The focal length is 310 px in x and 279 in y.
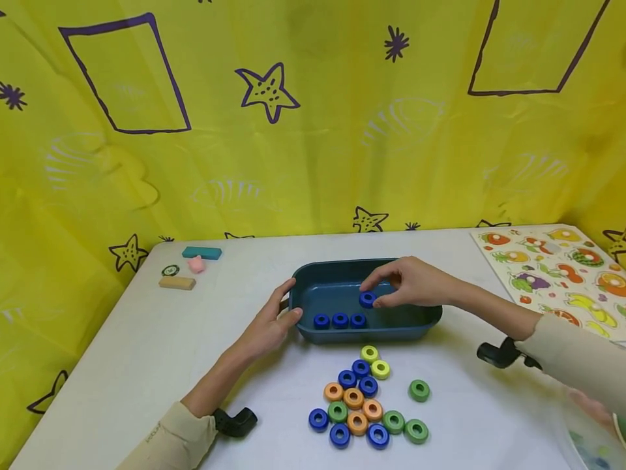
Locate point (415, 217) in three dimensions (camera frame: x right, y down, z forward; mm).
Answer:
(238, -44, 723)

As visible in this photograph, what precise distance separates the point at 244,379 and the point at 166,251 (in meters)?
0.42

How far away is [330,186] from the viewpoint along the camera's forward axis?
0.66 metres

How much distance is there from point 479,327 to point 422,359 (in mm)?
124

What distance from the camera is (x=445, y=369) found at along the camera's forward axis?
481 mm

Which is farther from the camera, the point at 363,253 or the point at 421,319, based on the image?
the point at 363,253

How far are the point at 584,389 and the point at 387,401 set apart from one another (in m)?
0.23

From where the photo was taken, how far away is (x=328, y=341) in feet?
1.71

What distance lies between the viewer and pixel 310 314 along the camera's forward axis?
0.57m

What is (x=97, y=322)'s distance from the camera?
586 millimetres

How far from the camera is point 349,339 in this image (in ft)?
1.70

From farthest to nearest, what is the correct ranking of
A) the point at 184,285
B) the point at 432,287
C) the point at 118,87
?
the point at 184,285, the point at 118,87, the point at 432,287

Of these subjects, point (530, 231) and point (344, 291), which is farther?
point (530, 231)

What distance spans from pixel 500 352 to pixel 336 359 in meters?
0.23

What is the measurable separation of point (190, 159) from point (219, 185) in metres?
0.08

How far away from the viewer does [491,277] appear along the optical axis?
0.60 metres

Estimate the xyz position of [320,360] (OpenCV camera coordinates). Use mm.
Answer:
(12, 226, 500)

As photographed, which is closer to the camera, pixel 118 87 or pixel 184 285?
pixel 118 87

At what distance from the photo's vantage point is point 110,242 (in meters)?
0.67

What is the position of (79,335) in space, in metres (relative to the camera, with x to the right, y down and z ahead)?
(-0.425, 0.204, 0.544)

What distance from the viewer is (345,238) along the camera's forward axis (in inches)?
28.66

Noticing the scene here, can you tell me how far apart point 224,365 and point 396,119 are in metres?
0.52

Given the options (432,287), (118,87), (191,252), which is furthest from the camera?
(191,252)
